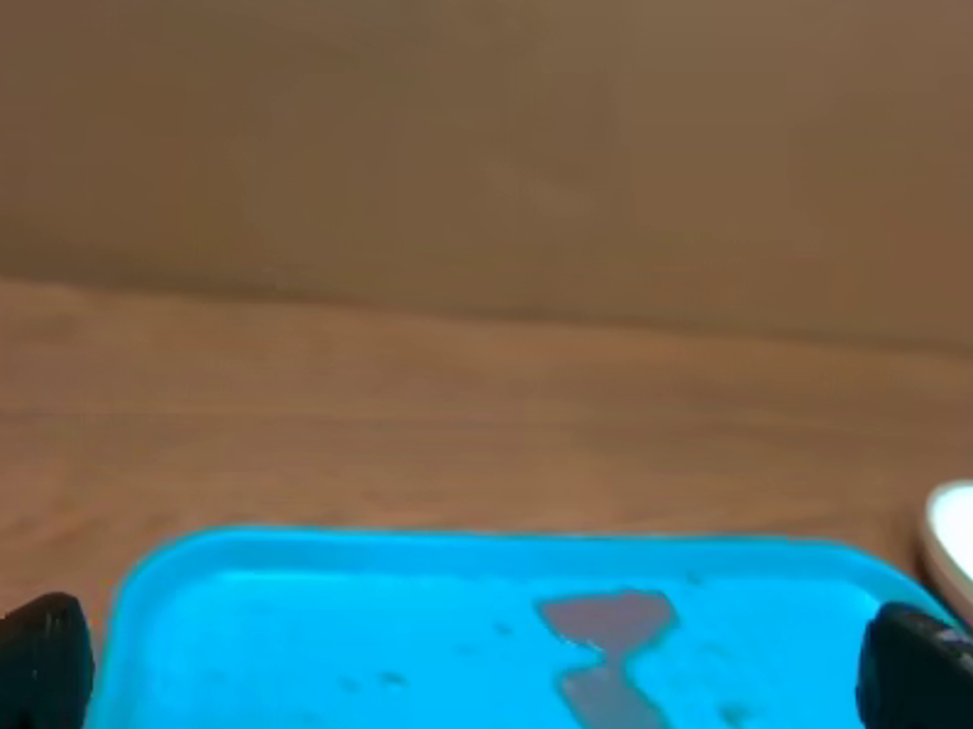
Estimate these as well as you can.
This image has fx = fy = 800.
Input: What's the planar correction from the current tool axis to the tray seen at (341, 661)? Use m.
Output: 0.056 metres left and 0.187 metres down.
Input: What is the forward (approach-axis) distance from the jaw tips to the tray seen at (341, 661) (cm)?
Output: 16.9 centimetres.
